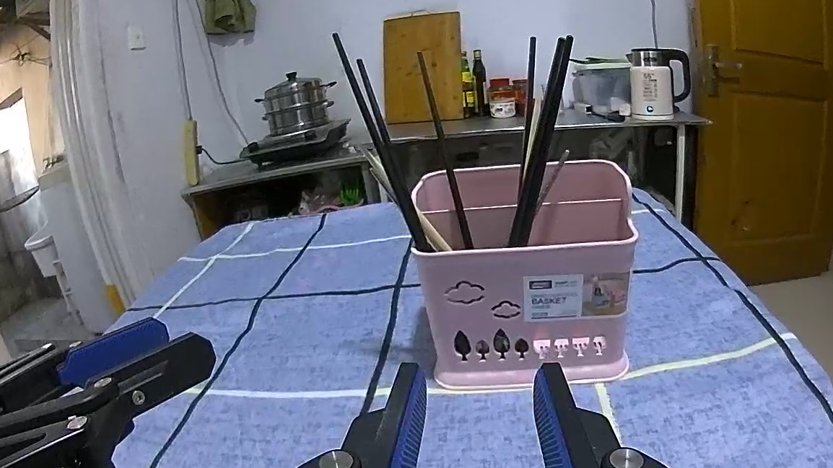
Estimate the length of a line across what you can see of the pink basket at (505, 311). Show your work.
Actual size ≈ 13.7 cm
Edge pixels: (420, 280), (631, 268)
Size in pixels = √((631 - 420)² + (280 - 268)²) = 211 px
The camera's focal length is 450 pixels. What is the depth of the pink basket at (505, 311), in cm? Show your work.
Depth = focal length × actual size / size in pixels = 450 × 13.7 / 211 = 29.2 cm
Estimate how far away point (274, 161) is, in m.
1.388
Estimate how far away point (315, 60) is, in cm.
162.9
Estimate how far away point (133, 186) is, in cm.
109.9
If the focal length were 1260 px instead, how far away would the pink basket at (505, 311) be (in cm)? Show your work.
Depth = focal length × actual size / size in pixels = 1260 × 13.7 / 211 = 81.8 cm
